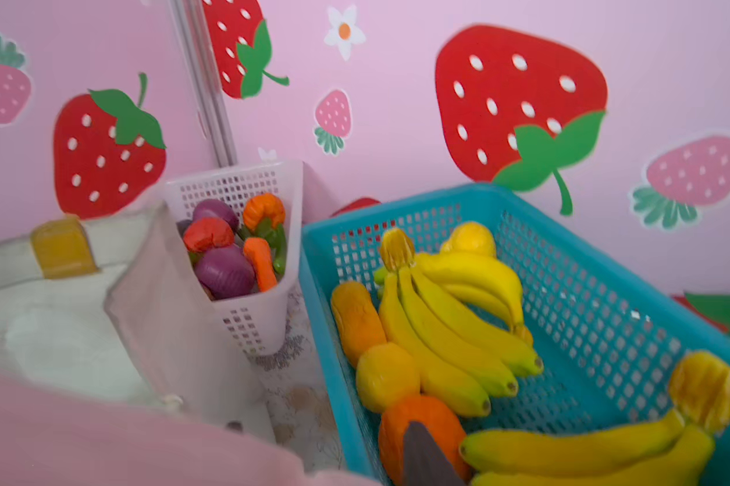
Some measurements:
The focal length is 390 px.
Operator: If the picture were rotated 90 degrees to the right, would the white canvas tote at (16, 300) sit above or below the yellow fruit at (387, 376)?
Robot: above
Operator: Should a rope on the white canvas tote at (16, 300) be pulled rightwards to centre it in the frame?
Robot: yes
